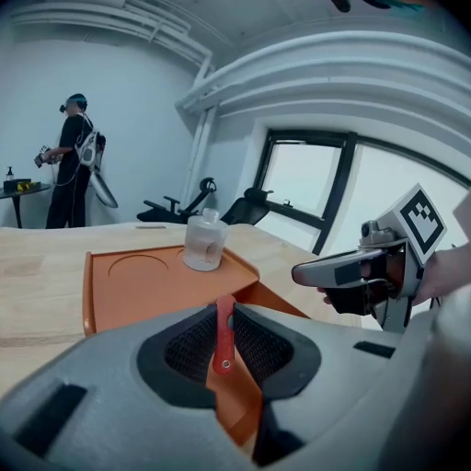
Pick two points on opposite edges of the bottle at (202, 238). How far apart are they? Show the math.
Real size ≈ 5.9 cm
Edges: (185, 236), (224, 242)
Apparent size = √((224 - 185)² + (242 - 236)²) = 39 px
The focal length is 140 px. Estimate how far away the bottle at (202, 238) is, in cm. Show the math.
Depth = focal length × real size / apparent size = 140 × 5.9 / 39 = 21.2 cm
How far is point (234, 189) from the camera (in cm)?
150.2
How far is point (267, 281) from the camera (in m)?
0.37
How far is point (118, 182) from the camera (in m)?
1.49
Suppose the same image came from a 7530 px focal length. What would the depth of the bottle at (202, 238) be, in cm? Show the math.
Depth = focal length × real size / apparent size = 7530 × 5.9 / 39 = 1139.2 cm
